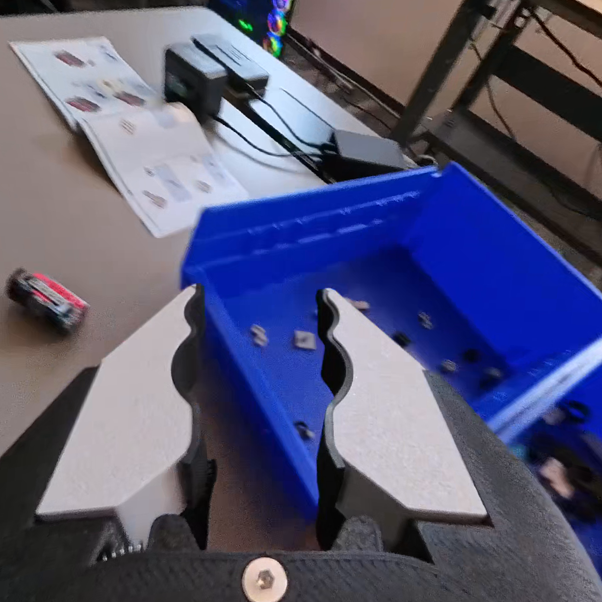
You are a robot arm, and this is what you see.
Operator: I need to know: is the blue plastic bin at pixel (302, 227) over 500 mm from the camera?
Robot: nope
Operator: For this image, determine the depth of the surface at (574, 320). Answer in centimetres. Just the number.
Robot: 34.9
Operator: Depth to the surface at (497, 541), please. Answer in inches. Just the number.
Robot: 2.4
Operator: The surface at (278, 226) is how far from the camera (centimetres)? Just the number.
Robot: 30.4
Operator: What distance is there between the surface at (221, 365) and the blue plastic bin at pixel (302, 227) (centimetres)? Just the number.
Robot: 13.6
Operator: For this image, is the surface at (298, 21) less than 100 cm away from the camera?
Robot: nope
